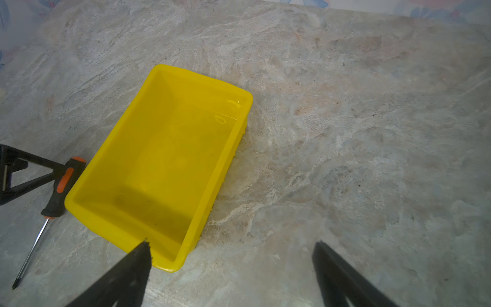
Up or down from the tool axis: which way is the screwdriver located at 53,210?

down

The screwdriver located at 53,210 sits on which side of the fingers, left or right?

left

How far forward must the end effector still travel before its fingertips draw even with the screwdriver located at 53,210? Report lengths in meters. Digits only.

0.153

